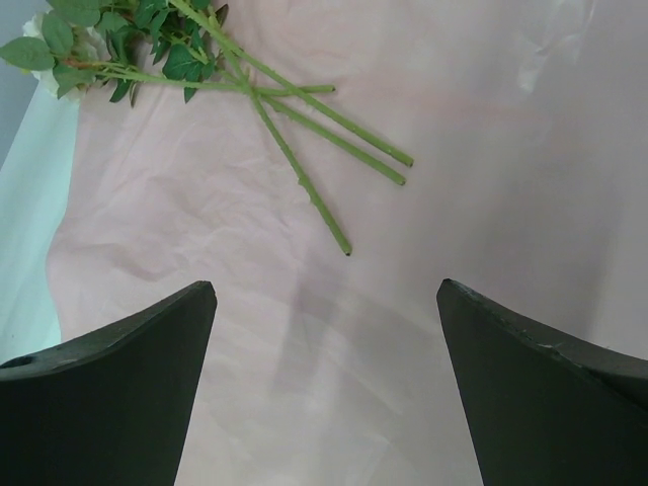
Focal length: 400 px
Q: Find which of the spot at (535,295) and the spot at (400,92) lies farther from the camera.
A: spot at (400,92)
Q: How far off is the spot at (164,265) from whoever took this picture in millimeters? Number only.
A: 314
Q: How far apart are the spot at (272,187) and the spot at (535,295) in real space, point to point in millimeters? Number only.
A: 179
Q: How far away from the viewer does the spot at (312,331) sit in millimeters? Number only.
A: 231
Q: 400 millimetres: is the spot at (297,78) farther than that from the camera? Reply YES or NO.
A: NO
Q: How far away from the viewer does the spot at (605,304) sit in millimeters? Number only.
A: 160
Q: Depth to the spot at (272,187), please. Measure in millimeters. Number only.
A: 279
